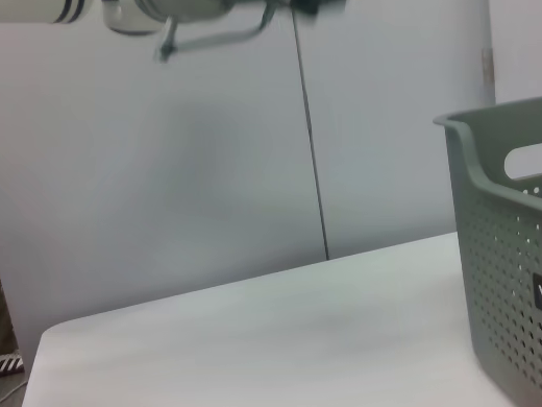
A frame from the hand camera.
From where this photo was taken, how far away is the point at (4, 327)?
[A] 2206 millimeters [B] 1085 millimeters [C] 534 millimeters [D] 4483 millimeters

[A] 2206 millimeters

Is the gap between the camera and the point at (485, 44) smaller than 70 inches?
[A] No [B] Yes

[B] Yes

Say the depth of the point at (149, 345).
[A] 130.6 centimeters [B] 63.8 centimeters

[B] 63.8 centimeters

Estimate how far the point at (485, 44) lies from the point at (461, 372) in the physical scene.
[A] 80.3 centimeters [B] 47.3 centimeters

[B] 47.3 centimeters

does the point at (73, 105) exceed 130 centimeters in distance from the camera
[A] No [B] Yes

[A] No

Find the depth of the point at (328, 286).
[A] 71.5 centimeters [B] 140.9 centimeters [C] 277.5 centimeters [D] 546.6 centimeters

[A] 71.5 centimeters

